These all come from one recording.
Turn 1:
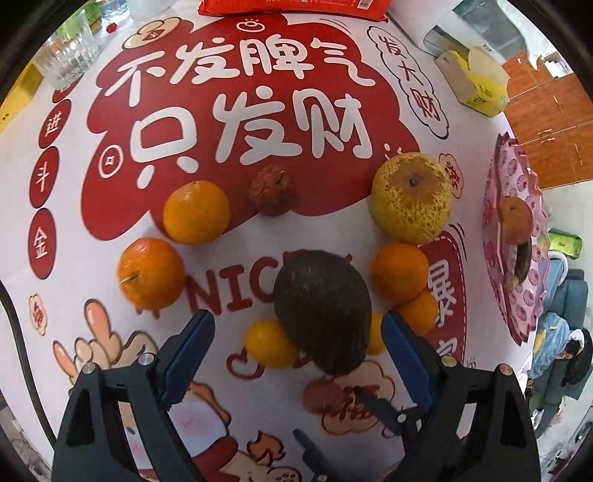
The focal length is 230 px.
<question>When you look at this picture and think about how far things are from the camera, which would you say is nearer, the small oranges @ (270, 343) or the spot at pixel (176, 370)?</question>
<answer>The spot at pixel (176, 370).</answer>
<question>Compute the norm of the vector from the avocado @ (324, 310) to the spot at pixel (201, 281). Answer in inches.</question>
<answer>3.4 inches.</answer>
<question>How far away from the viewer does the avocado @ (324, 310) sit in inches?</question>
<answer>4.5 inches.</answer>
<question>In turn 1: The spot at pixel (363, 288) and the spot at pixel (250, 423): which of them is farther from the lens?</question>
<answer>The spot at pixel (250, 423).</answer>
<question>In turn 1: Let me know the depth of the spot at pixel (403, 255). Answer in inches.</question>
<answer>5.8 inches.</answer>
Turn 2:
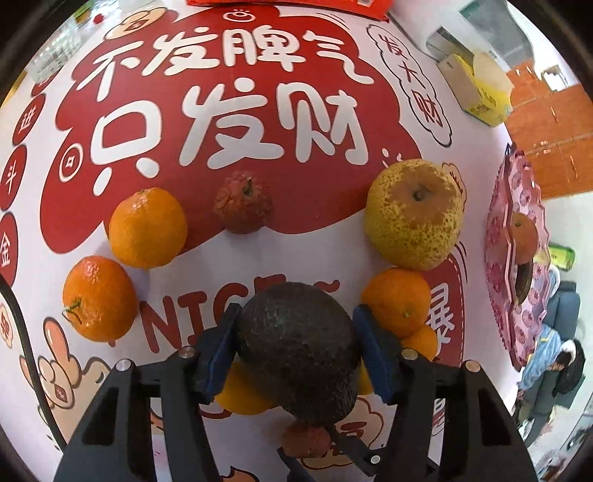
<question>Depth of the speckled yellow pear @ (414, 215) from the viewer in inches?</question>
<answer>4.3 inches.</answer>
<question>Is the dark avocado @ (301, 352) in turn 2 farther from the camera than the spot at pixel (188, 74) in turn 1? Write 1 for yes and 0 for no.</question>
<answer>0</answer>
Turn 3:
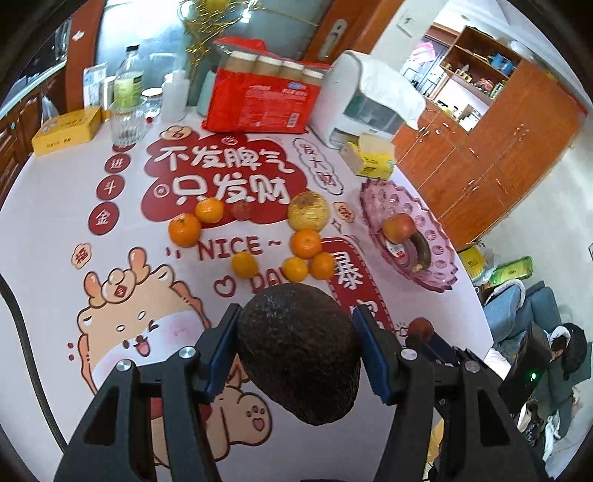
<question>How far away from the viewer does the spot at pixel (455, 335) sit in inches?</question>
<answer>15.5 inches.</answer>
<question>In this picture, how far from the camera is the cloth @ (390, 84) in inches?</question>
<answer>17.3 inches.</answer>
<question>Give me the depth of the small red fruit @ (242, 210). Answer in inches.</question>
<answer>12.8 inches.</answer>
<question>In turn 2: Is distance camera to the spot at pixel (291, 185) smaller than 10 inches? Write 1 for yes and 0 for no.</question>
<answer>1</answer>
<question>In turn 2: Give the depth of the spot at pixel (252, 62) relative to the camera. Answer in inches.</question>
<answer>5.3 inches.</answer>
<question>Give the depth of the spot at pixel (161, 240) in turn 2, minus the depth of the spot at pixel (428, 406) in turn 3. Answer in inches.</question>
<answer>1.6 inches.</answer>
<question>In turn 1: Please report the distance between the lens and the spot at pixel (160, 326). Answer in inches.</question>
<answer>5.4 inches.</answer>
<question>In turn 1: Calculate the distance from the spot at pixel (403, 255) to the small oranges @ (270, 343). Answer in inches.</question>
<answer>4.2 inches.</answer>
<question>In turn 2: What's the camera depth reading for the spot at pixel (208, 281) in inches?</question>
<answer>4.8 inches.</answer>
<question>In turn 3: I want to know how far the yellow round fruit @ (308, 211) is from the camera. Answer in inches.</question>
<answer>13.2 inches.</answer>
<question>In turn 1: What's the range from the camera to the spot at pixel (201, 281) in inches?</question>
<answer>5.8 inches.</answer>
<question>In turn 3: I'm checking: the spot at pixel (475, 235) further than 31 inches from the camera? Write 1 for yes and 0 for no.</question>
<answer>1</answer>
